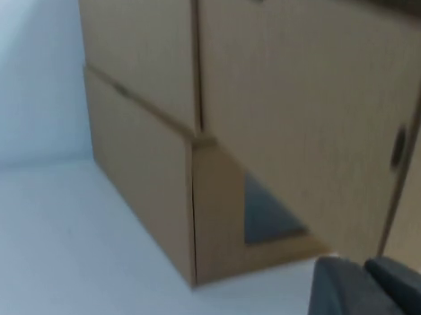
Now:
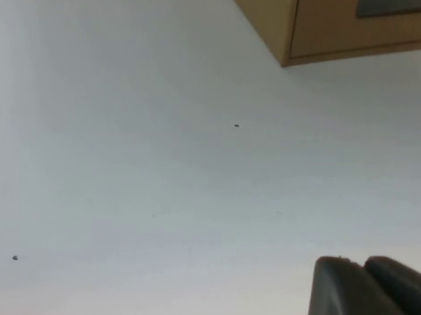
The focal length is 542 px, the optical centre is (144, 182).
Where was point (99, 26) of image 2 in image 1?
[12, 264]
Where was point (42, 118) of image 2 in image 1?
out of view
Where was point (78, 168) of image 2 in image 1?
out of view
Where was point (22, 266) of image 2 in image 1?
out of view
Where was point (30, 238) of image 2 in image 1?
out of view
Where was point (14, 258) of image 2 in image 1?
out of view
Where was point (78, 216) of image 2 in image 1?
out of view
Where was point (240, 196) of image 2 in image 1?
out of view
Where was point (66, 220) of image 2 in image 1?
out of view
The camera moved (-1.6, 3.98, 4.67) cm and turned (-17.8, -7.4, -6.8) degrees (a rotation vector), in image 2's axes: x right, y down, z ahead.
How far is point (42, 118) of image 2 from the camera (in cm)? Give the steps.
Match in image 1: out of view, so can't triangulate
Estimated depth ~ 37.5 cm
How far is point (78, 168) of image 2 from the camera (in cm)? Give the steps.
Match in image 1: out of view, so can't triangulate
Estimated depth ~ 33.5 cm
